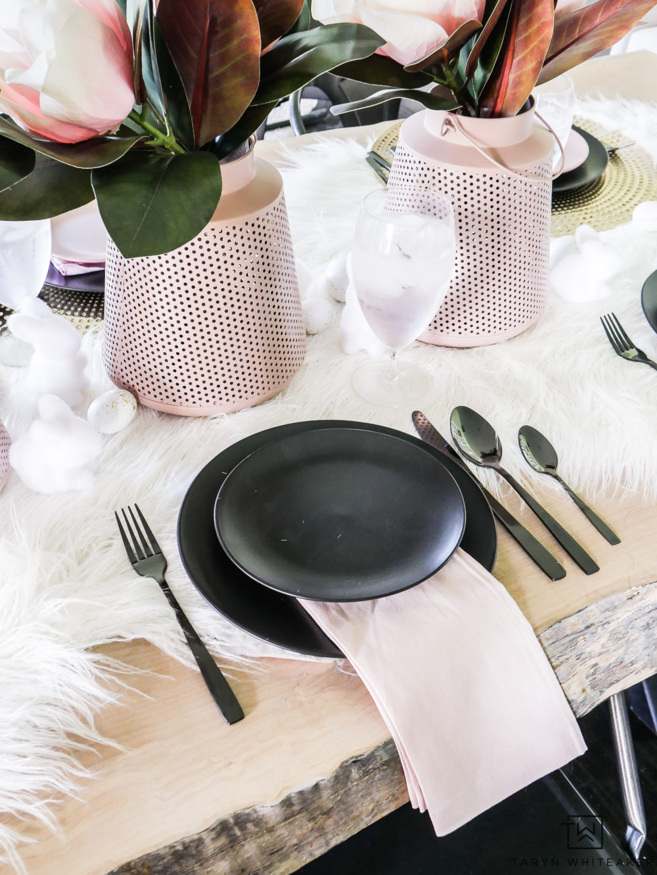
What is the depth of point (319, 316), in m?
0.720
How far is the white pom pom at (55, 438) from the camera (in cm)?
54.2
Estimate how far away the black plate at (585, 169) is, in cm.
97.0
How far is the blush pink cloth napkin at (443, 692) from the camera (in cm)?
43.4
